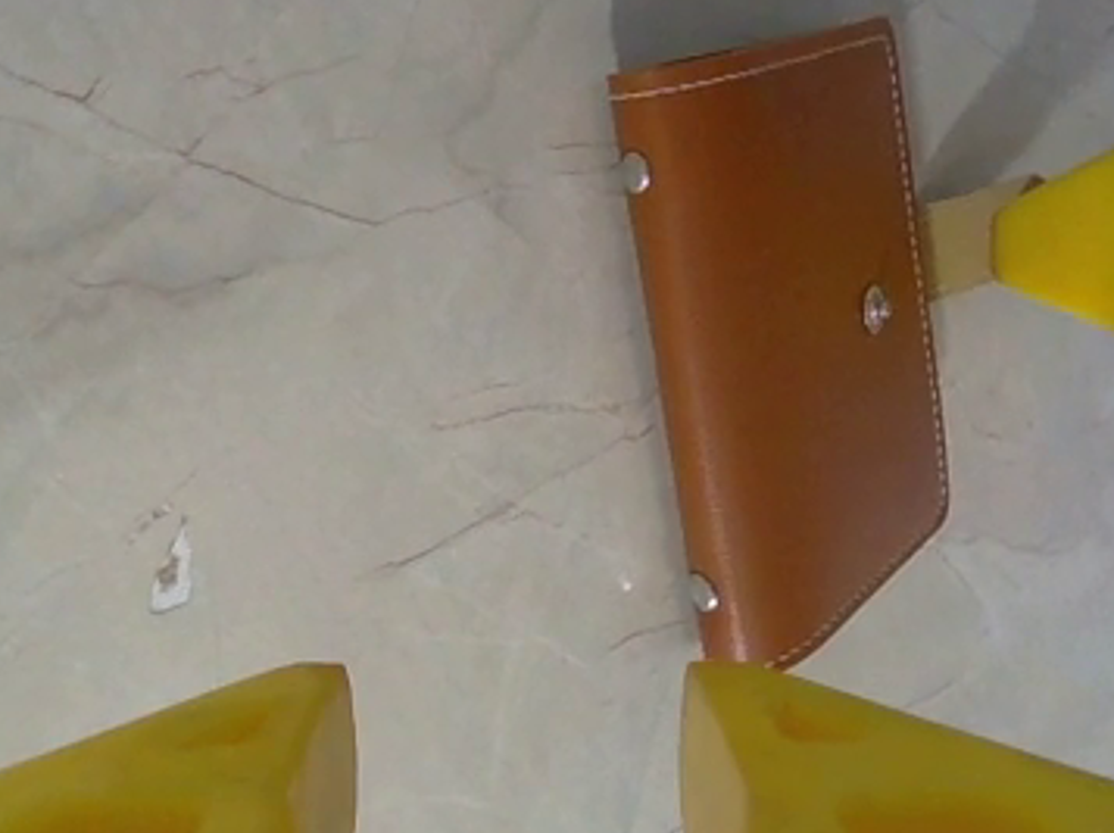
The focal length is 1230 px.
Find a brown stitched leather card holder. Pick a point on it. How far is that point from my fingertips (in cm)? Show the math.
Where the fingertips would meet: at (517, 729), depth ≈ 9.3 cm
Brown stitched leather card holder: at (778, 216), depth ≈ 21.0 cm
Forward = object depth − fingertip depth = 21.0 − 9.3 = 11.7 cm
Right of the fingertips ≈ 4.6 cm
Down from the fingertips ≈ -4.4 cm
Straight-line distance = √(forward² + right² + down²) = √(11.7² + 4.6² + (-4.4)²) = 13.3 cm
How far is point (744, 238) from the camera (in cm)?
20.4
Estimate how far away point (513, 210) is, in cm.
19.2
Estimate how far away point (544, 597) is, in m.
0.197
